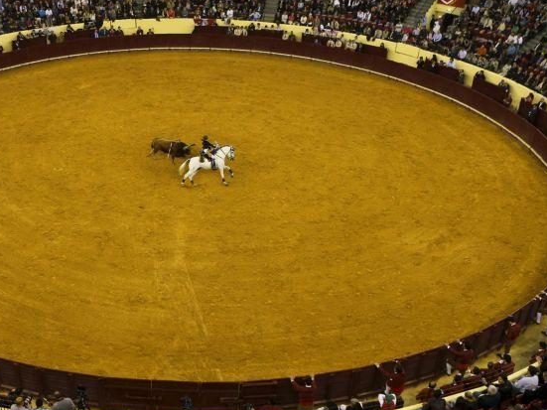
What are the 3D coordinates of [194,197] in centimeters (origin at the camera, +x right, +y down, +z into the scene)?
(-281, -28, 2706)

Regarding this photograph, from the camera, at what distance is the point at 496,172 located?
31.2 meters

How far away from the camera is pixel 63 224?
24.8m

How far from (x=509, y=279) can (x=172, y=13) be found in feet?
89.6

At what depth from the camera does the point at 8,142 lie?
30.5 meters

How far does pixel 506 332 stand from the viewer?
21.0 m

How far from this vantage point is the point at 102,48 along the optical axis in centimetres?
4203

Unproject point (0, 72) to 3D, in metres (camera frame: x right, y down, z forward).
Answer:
(-14.09, -6.85, 38.62)

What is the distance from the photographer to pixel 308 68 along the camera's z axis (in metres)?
41.5

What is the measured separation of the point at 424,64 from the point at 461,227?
1539 cm

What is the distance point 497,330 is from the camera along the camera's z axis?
68.2 feet

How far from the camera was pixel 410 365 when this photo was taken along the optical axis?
19.2 meters

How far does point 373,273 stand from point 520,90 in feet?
56.1

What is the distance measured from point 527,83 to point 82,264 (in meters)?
23.6

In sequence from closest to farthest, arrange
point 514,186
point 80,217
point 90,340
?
point 90,340 → point 80,217 → point 514,186

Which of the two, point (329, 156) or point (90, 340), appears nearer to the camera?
point (90, 340)

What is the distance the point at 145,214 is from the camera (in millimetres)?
25706

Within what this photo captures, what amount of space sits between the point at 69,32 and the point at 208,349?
1068 inches

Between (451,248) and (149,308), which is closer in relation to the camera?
(149,308)

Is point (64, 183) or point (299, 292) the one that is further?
point (64, 183)

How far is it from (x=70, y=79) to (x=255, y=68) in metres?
9.69

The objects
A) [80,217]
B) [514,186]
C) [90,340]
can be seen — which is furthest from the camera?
[514,186]

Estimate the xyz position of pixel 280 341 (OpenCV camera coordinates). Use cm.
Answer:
(17, 365, 2059)
